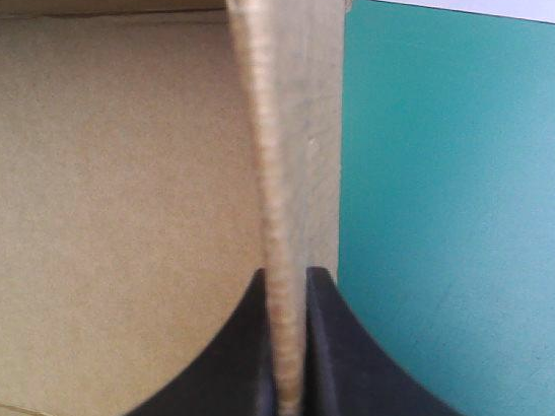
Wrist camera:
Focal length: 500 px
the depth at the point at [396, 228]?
46.5 cm
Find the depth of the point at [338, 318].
9.5 cm
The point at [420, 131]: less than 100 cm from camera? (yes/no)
yes
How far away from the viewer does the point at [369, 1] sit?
60.1 cm
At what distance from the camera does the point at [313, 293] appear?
10.4 cm
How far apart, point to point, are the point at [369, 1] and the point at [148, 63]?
47.3 cm
